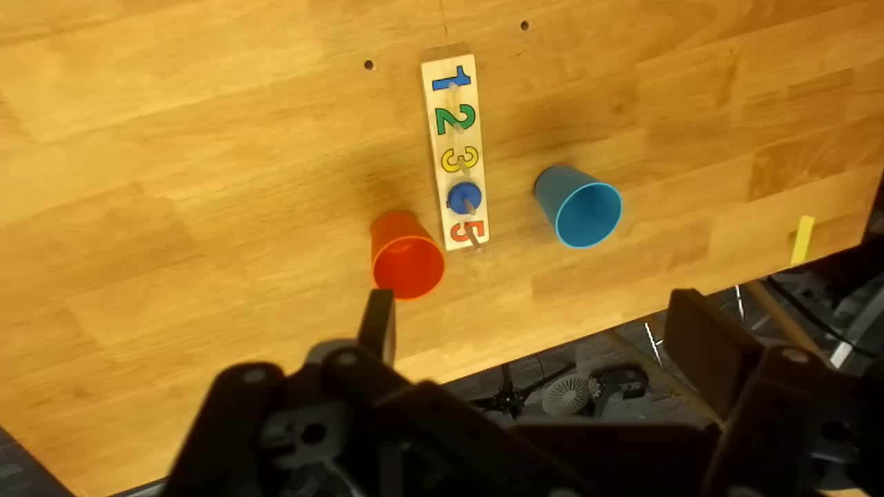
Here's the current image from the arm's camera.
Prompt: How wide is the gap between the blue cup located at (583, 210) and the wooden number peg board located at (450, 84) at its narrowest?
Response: 5 cm

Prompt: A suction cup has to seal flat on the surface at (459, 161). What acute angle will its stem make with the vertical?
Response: 4 deg

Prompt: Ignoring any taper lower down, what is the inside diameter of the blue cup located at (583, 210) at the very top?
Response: 7 cm

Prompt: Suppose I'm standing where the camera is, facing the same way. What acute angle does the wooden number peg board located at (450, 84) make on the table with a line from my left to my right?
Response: 83 deg

